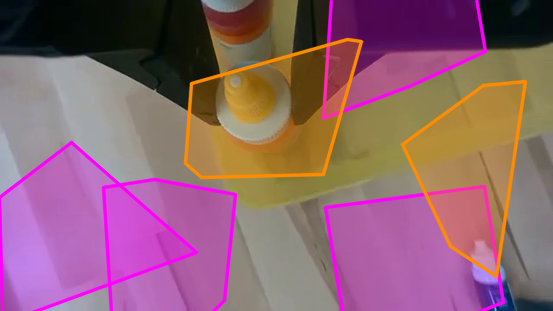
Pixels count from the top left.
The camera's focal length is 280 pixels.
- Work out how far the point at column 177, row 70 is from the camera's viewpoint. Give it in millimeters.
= 72
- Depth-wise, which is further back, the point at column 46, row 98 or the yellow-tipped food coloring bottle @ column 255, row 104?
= point at column 46, row 98
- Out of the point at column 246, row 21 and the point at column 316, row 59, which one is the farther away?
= point at column 246, row 21
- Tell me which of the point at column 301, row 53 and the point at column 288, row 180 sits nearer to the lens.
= point at column 301, row 53
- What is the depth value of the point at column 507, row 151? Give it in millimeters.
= 195
